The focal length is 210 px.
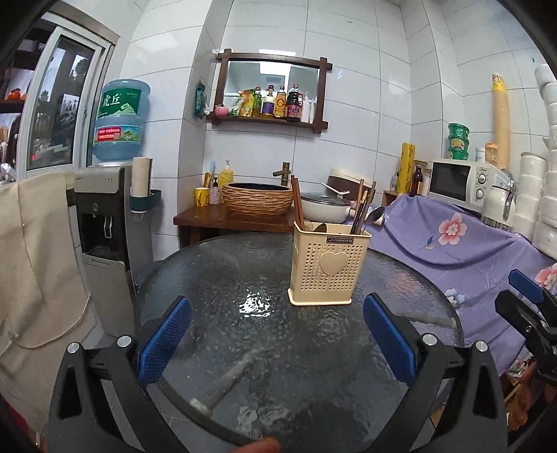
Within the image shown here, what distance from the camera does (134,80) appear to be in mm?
602

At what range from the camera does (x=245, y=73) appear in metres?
1.138

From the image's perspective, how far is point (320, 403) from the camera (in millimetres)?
203

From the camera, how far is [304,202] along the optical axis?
1026mm

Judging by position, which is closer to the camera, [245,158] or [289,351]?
[289,351]

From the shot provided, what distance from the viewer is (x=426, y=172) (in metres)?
1.062

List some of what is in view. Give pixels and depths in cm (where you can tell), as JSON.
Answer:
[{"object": "cream utensil holder", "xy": [329, 268], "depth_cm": 39.0}, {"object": "spoon bowl", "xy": [321, 228]}]

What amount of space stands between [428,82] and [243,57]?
52.24 inches

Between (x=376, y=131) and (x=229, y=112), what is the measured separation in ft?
3.362

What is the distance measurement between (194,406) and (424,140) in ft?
5.660

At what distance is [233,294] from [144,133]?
97.7cm

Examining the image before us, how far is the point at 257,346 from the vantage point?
0.299m

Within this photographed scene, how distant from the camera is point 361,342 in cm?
31.4

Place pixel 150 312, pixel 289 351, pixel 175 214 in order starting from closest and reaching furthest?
pixel 289 351, pixel 150 312, pixel 175 214

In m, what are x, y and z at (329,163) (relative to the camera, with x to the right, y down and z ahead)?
(0.348, -0.475, 1.360)

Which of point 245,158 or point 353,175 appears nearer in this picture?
point 353,175

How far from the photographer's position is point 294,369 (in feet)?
0.849

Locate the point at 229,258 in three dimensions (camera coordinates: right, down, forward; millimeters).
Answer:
(-138, 67, 599)
